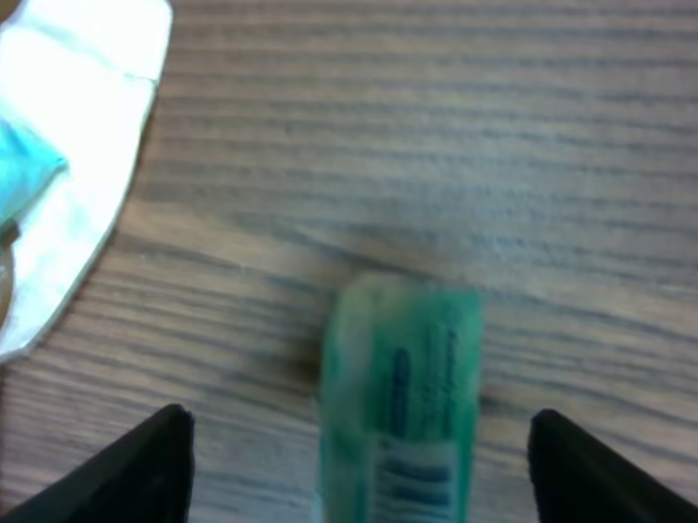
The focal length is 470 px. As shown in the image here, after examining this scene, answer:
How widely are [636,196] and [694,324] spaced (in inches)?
1.53

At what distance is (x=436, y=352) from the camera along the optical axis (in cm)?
7.7

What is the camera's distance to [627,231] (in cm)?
12.9

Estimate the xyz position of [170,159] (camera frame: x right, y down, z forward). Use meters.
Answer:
(-0.053, -0.031, 0.143)

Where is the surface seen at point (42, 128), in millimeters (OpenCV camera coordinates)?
(-85, -37, 135)

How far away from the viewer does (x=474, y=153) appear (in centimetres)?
13.4

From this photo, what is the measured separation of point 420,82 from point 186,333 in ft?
0.33

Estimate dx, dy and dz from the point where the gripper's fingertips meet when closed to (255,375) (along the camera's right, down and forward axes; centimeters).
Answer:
(-3.1, -0.2, 4.1)

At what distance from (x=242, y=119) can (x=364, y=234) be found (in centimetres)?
5.0

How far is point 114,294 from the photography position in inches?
5.59

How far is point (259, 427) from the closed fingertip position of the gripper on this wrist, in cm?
5.2

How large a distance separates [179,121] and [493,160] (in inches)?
3.71

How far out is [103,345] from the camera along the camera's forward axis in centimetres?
14.1

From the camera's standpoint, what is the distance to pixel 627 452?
4.91 inches

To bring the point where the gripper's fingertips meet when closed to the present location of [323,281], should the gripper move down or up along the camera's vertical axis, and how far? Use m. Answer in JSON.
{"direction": "up", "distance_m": 0.029}

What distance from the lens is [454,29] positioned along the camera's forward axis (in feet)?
0.45

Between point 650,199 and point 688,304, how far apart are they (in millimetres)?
31

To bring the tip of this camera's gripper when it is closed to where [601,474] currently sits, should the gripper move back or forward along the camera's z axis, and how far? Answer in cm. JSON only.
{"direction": "back", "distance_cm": 2.9}

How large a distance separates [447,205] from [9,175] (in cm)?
11.6

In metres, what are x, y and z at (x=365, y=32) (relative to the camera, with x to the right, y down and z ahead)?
(0.005, -0.069, 0.140)

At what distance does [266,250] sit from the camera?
13.9 centimetres

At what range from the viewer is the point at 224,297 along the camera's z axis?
139mm
